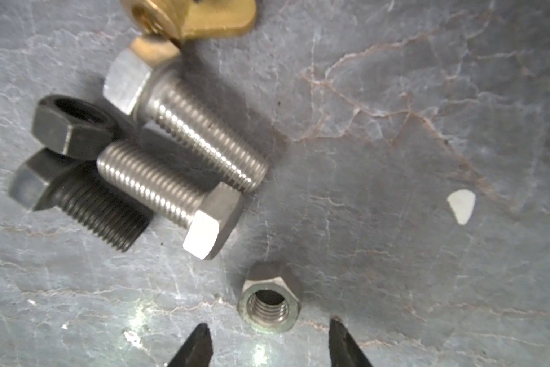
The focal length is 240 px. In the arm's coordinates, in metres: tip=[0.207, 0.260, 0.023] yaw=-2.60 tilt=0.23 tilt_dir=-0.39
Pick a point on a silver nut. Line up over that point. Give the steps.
Silver nut: pixel (268, 298)
Where the gripper would land: (276, 331)
Error right in the image ≈ -0.005 m
Error up in the image ≈ 0.008 m
Image right, in the arm's axes = (cos(yaw), sin(yaw)) = (cos(-2.60), sin(-2.60)) = (-0.857, -0.516)
Image up, in the arm's axes = (-sin(yaw), cos(yaw)) = (0.516, -0.857)
Move = error right × image right + error up × image up = -0.005 × (-0.857, -0.516) + 0.008 × (0.516, -0.857) = (0.008, -0.004) m
Target = tip + move = (0.207, 0.260) + (0.008, -0.004) = (0.215, 0.256) m
Length of the move = √(0.008² + (-0.004)²) = 0.009 m
Lined up before moving (within 0.02 m)? 0.009 < 0.02, so yes
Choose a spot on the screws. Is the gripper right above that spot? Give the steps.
Screws: pixel (155, 185)
Where the gripper would land: (276, 331)
Error right in the image ≈ -0.042 m
Error up in the image ≈ 0.057 m
Image right, in the arm's axes = (cos(yaw), sin(yaw)) = (cos(-2.60), sin(-2.60)) = (-0.857, -0.516)
Image up, in the arm's axes = (-sin(yaw), cos(yaw)) = (0.516, -0.857)
Move = error right × image right + error up × image up = -0.042 × (-0.857, -0.516) + 0.057 × (0.516, -0.857) = (0.065, -0.027) m
Target = tip + move = (0.207, 0.260) + (0.065, -0.027) = (0.272, 0.233) m
Length of the move = √(0.065² + (-0.027)²) = 0.070 m
Lined up (within 0.02 m)? 0.070 ≥ 0.02, so no
